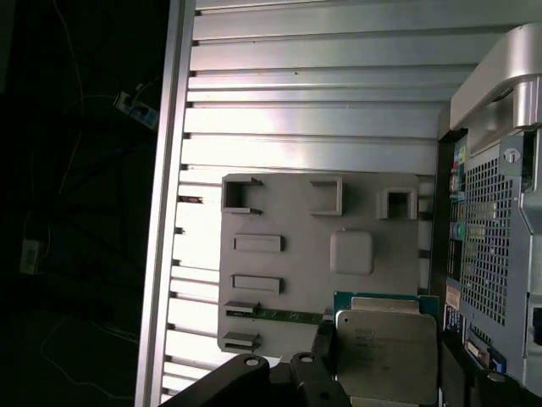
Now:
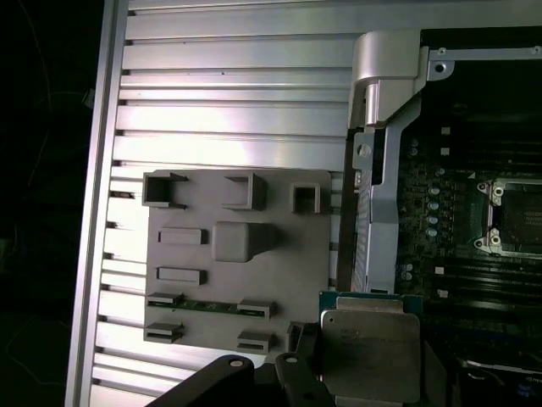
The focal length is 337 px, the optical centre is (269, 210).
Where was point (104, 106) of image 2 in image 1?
[171, 108]
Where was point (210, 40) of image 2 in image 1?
[282, 39]
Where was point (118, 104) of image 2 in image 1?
[186, 107]
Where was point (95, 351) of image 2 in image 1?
[164, 360]
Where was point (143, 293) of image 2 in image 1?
[216, 302]
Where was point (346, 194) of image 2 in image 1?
[439, 199]
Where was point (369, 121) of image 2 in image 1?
[520, 123]
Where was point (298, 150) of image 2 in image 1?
[379, 152]
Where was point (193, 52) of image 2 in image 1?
[264, 51]
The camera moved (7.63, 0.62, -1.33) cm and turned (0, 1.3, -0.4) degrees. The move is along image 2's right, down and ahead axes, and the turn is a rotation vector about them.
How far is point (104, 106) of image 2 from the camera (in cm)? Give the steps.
In image 1: (171, 108)
Lens distortion: small
With the camera's turn undone = (171, 108) rotated by (0, -1.3, 0.4) degrees = (163, 107)
Parallax in x = 163 - 104 = 59 px
Pixels from centre = 163 - 269 = -106 px
Depth = (focal length * move right - pixels from centre * move ahead) / parallax = (337 * 7.63 - (-106) * (-1.33)) / 59 = (2571.31 - 140.98) / 59 = 2430.33 / 59 = 41.2 cm
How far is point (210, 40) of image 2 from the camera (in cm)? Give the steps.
In image 1: (282, 39)
Lens distortion: small
With the camera's turn undone = (282, 39) rotated by (0, -1.3, 0.4) degrees = (276, 39)
Parallax in x = 276 - 210 = 66 px
Pixels from centre = 276 - 269 = 7 px
Depth = (focal length * move right - pixels from centre * move ahead) / parallax = (337 * 7.63 - 7 * (-1.33)) / 66 = (2571.31 - (-9.31)) / 66 = 2580.62 / 66 = 39.1 cm
